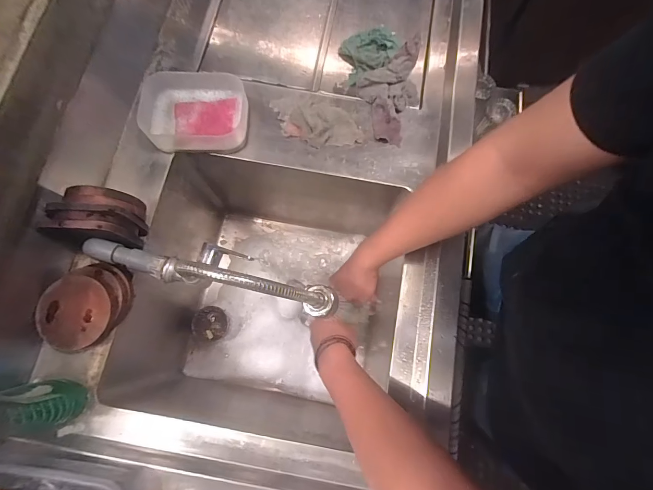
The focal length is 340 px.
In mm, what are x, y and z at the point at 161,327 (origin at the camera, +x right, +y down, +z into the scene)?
(-358, 179, 734)

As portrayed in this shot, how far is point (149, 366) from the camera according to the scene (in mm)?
698

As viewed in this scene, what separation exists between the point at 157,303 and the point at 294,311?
11.90 inches

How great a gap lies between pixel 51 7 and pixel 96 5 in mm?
75

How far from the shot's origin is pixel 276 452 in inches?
17.85

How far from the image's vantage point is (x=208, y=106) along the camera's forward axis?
56.9 centimetres

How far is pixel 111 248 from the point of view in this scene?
438mm

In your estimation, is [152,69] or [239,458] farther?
[152,69]

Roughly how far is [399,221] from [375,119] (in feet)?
0.742

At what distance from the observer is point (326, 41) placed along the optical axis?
0.646m

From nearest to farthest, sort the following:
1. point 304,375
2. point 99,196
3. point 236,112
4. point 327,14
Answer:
point 99,196 → point 236,112 → point 327,14 → point 304,375

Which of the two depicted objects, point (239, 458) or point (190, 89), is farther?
point (190, 89)

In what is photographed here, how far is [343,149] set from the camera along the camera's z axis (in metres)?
0.567

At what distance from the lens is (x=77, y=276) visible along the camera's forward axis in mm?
460

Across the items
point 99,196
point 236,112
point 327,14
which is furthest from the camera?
point 327,14

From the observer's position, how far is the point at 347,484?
441 millimetres

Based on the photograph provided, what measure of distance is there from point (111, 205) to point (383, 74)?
1.510 ft

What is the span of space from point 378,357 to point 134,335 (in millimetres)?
522

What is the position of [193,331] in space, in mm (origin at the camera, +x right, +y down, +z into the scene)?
(-293, 189, 744)

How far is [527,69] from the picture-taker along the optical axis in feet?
5.080

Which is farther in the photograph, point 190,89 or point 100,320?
point 190,89

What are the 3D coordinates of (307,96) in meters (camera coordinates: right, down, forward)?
(-0.033, -0.258, 0.589)

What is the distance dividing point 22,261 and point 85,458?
28.1 cm
